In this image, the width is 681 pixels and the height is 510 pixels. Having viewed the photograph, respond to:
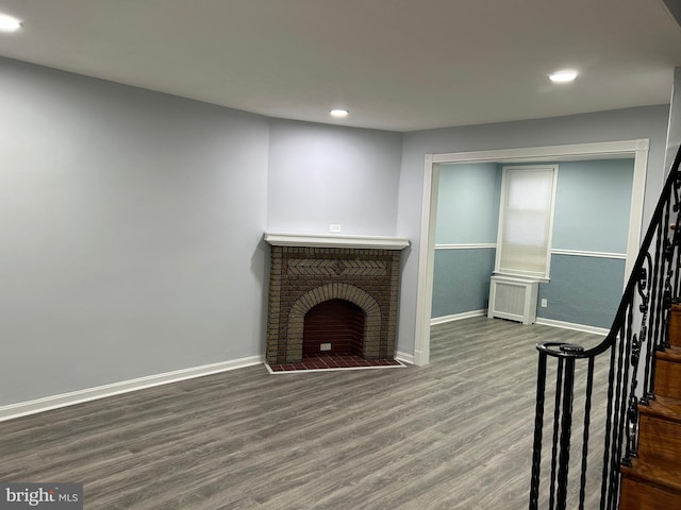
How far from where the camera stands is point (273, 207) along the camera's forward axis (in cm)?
494

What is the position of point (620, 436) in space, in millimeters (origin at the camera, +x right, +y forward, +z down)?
(1051, 1904, 680)

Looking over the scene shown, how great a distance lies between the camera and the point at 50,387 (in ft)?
12.1

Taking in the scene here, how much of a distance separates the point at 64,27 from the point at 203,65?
2.59 feet

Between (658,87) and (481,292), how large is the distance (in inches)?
196

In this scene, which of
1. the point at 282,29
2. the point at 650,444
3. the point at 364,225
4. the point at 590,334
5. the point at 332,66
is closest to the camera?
the point at 650,444

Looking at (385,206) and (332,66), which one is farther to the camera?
(385,206)

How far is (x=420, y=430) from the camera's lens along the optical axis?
3635mm

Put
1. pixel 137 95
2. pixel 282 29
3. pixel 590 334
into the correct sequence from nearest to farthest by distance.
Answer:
pixel 282 29
pixel 137 95
pixel 590 334

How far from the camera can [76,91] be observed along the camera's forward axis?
3.62 m

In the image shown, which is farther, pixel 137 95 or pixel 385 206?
pixel 385 206

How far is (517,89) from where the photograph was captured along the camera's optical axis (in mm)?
3408

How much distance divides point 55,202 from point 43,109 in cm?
63

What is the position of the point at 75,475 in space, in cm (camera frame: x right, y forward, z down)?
(-148, 282, 123)

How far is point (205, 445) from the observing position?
10.7 feet

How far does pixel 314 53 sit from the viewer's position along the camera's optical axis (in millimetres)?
2844

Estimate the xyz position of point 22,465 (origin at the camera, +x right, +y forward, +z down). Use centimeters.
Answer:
(-181, 289, 120)

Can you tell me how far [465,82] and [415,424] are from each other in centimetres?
243

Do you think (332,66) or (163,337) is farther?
(163,337)

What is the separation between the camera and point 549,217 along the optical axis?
742cm

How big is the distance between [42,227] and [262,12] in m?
2.31

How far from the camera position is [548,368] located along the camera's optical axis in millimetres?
5285

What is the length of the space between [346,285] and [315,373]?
3.09ft
